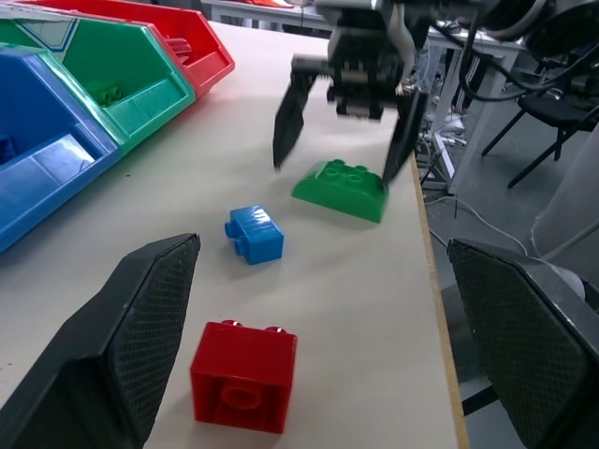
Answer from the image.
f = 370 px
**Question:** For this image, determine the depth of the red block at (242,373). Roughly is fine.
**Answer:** 11 cm

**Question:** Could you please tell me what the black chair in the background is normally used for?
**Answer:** Sitting on

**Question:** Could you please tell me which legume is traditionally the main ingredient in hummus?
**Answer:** Chickpeas

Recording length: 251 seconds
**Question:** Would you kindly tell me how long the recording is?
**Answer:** 251 seconds

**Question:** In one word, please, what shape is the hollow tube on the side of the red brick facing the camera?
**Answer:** Round

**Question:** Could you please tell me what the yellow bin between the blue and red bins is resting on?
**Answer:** The bin between the blue and red ones is actually green, and it is resting on the table.

